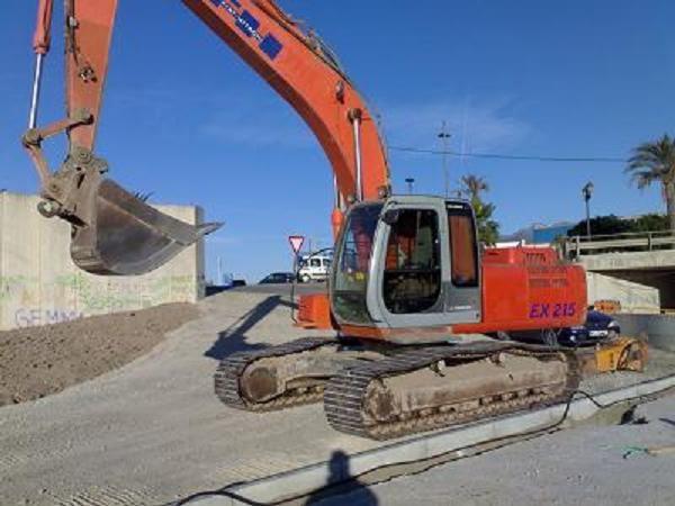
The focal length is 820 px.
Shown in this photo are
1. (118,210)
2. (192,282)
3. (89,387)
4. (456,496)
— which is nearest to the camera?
(456,496)

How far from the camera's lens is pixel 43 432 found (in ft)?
31.7

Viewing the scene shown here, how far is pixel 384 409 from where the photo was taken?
28.3 feet

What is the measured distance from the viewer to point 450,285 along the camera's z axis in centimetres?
975

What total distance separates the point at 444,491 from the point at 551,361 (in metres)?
4.87

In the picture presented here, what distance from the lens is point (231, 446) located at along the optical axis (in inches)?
336

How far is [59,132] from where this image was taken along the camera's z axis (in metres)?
8.15

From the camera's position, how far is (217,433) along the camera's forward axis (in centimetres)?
923

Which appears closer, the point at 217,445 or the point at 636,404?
the point at 217,445

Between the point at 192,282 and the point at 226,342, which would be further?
the point at 192,282

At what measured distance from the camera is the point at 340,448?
848 cm

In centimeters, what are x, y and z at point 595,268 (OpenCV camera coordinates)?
(1090, 64, 3469)

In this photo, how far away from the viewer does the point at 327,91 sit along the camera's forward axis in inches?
437

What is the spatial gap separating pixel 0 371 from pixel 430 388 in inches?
354

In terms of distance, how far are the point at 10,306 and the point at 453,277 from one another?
14.7 m

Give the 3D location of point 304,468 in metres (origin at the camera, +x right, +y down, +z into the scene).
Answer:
(-0.27, 1.78, 6.79)

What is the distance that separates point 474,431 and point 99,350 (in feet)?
36.6

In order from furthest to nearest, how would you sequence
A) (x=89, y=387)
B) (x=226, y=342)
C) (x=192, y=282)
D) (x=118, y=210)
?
(x=192, y=282) > (x=226, y=342) > (x=89, y=387) > (x=118, y=210)

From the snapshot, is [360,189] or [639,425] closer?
[639,425]

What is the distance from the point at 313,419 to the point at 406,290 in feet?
6.27

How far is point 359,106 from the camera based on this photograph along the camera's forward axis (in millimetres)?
11227

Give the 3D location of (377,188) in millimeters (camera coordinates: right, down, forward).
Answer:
(540, -875, 11117)

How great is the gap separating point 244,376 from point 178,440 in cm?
136
